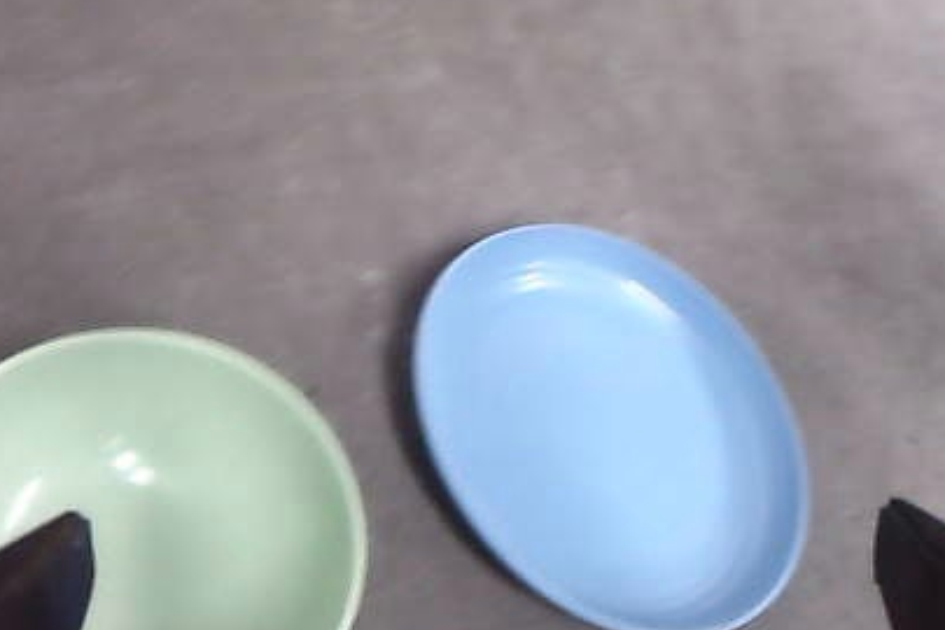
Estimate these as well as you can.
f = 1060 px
Input: Taking the plate at (614, 428) as the reference point, is the bowl at (127, 542) to the right or to the left in the picture?
Output: left
Input: Which way in the image, up or down, should the robot move the plate at (614, 428) to put it at the bowl at (127, 542)?
Output: down
